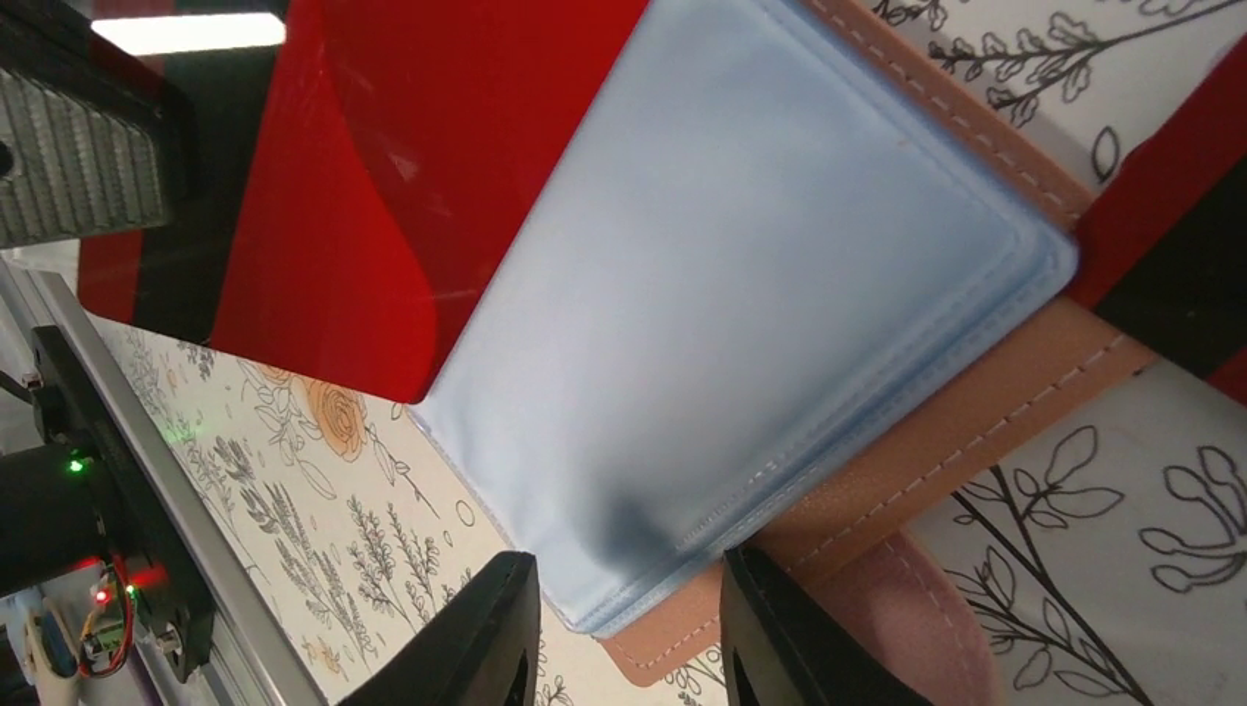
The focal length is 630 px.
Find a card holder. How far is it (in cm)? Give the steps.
Pixel: (777, 258)
Endpoints: (576, 136), (843, 465)
Span in the image = √((843 - 576)² + (465 - 136)²) = 424 px
True span ≈ 5.6 cm
Distance = focal length × true span / span in the image = 630 × 5.6 / 424 = 8.3 cm
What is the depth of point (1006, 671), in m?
0.078
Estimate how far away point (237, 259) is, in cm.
9.5
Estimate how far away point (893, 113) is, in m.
0.064
